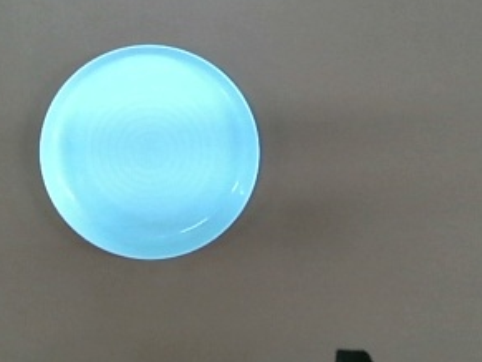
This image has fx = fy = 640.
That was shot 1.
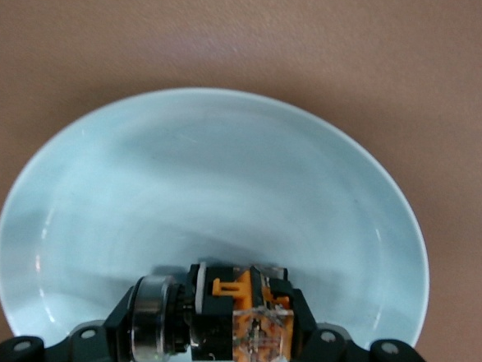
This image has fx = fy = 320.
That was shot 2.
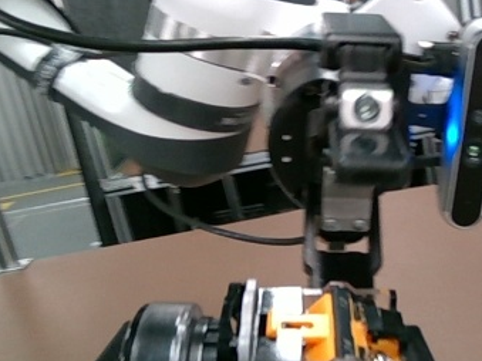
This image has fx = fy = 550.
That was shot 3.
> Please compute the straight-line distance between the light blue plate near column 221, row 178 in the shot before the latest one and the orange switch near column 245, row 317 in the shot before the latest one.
My estimate is 2.2 inches.
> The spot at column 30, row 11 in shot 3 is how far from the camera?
It's roughly 15.6 inches from the lens.
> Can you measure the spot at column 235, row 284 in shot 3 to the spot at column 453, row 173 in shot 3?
My estimate is 6.8 inches.
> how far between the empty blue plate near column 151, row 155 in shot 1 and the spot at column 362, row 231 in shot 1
Around 7.9 inches.
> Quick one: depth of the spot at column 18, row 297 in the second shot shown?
It's 5.6 inches away.
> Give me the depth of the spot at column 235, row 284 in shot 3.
Approximately 5.6 inches.
